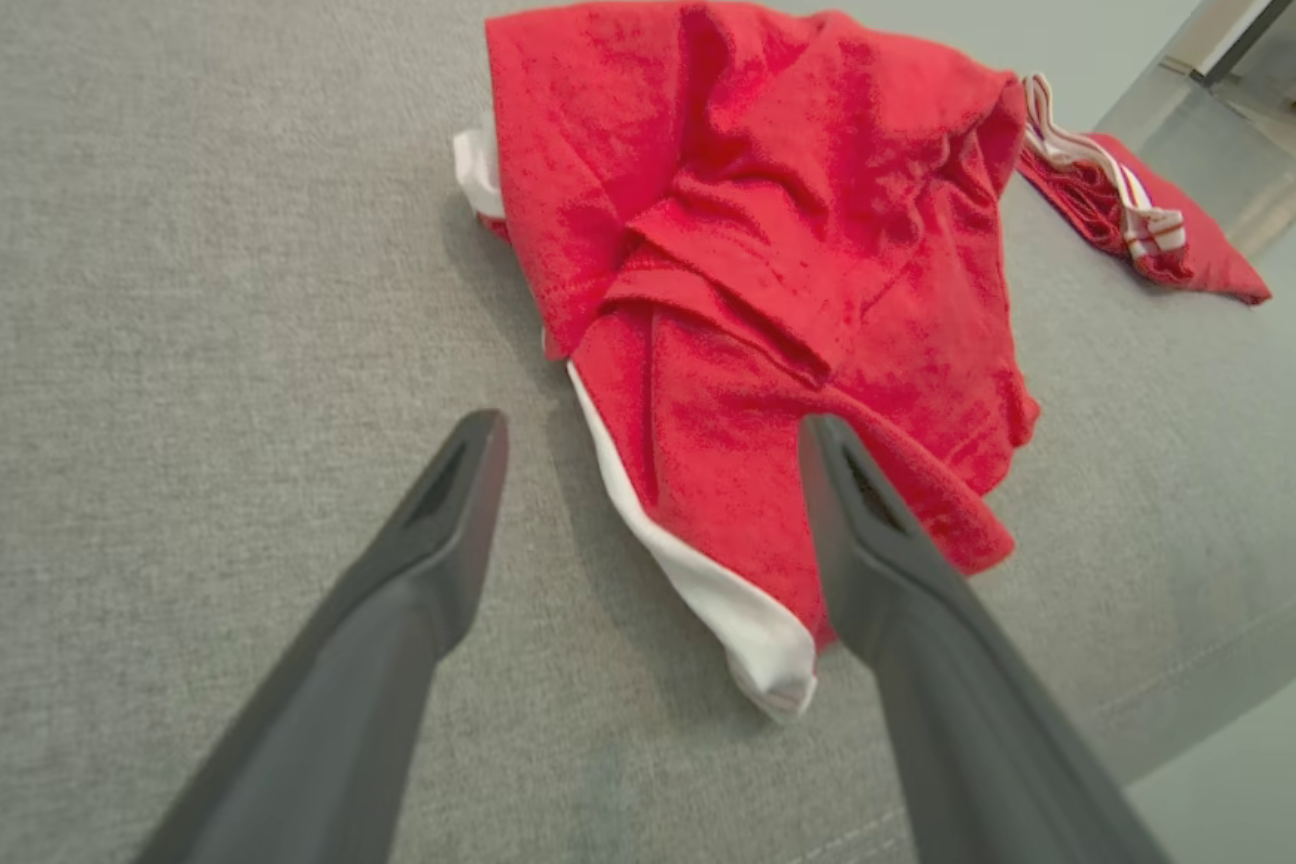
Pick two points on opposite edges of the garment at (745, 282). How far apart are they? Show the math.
Actual size ≈ 17.4 cm
Endpoints: (734, 5), (763, 705)
Apparent size = √((763 − 734)² + (705 − 5)²) = 701 px
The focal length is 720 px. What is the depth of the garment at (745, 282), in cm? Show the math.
Depth = focal length × actual size ÷ apparent size = 720 × 17.4 ÷ 701 = 17.9 cm
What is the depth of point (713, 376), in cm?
16.6
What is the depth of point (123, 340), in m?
0.162
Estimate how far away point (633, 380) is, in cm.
17.5
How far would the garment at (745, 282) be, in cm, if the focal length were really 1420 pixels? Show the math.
Depth = focal length × actual size ÷ apparent size = 1420 × 17.4 ÷ 701 = 35.2 cm
